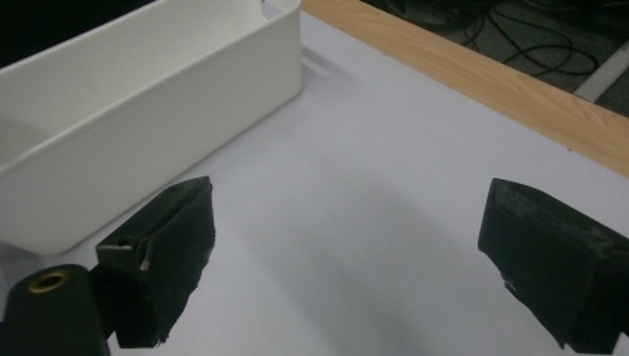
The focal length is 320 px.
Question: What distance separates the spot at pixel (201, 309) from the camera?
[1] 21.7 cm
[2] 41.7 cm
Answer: [1] 21.7 cm

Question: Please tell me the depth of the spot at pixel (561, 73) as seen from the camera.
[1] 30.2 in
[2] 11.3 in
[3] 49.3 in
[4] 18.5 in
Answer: [3] 49.3 in

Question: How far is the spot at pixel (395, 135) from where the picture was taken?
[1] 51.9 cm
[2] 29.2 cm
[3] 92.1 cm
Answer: [2] 29.2 cm

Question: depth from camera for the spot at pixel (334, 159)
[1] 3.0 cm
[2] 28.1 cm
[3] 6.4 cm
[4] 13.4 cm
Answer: [2] 28.1 cm

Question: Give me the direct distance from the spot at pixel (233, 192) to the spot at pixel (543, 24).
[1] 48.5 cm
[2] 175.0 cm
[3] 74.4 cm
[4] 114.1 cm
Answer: [2] 175.0 cm

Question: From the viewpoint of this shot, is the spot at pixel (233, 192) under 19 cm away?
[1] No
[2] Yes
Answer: [1] No

